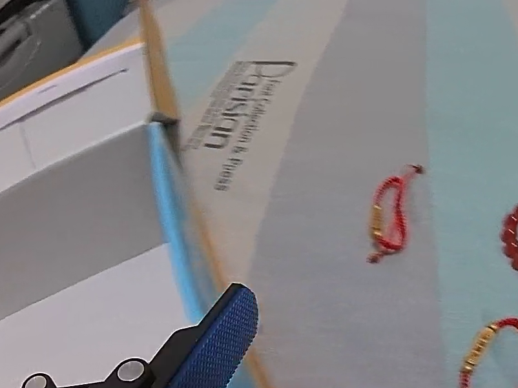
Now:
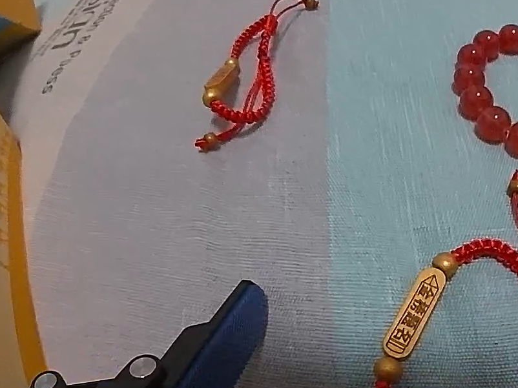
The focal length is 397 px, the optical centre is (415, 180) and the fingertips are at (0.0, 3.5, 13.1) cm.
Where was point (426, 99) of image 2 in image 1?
[486, 243]
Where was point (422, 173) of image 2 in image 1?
[483, 282]
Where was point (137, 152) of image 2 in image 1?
[323, 255]
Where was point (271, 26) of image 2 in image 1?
[400, 187]
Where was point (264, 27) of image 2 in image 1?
[396, 186]
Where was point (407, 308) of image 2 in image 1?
[476, 343]
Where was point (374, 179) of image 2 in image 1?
[461, 284]
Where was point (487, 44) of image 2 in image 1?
out of view
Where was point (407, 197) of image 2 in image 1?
[476, 294]
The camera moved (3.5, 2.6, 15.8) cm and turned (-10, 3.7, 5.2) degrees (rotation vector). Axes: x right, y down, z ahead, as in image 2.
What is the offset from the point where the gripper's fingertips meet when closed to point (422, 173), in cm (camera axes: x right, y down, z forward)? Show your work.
In image 1: (483, 282)
Lens distortion: too large to triangulate
Depth by eye ≈ 14.3 cm
Right of the camera = (x - centre x) × depth / focal length = (422 - 415) × 14.3 / 397 = 0.3 cm
Down from the camera = (y - centre y) × depth / focal length = (173 - 180) × 14.3 / 397 = -0.3 cm
From the fingertips = (right, down, depth) - fingertips = (0.3, -0.3, 14.3) - (0.0, 3.5, 13.1) = (0.3, -3.8, 1.2) cm
Between the fingers? no
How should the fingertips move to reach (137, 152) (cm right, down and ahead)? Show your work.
In image 1: (323, 255)
Lens distortion: too large to triangulate
Depth by eye ≈ 14.5 cm
Right of the camera ≈ -12.4 cm
Down from the camera ≈ -1.2 cm
From the fingertips = (right, down, depth) - fingertips = (-12.4, -1.2, 14.5) - (0.0, 3.5, 13.1) = (-12.4, -4.7, 1.4) cm
Between the fingers? no
